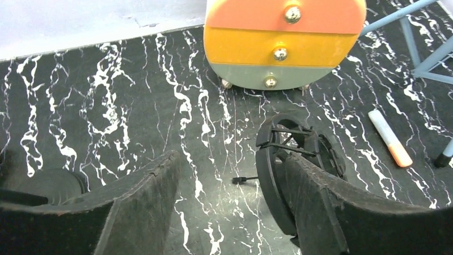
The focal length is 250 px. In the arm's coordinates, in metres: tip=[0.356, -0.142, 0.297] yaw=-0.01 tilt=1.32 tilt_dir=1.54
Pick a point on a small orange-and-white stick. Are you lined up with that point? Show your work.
Small orange-and-white stick: pixel (398, 151)
Going straight down, the gripper lands at: (222, 210)
Gap right in the image: about 0.317 m
Gap up in the image: about 0.100 m
Image right, in the arm's axes = (cos(yaw), sin(yaw)) = (cos(-0.01), sin(-0.01)) = (1.000, -0.010)
Image up, in the arm's axes = (-sin(yaw), cos(yaw)) = (0.010, 1.000)
Move = gap right * image right + gap up * image up = 0.317 * (1.000, -0.010) + 0.100 * (0.010, 1.000) = (0.318, 0.097) m
Target = tip + move = (0.356, -0.142) + (0.318, 0.097) = (0.674, -0.045) m
Distance to move = sqrt(0.318^2 + 0.097^2) = 0.332 m
Lined up (within 0.02 m)? 0.332 >= 0.02, so no
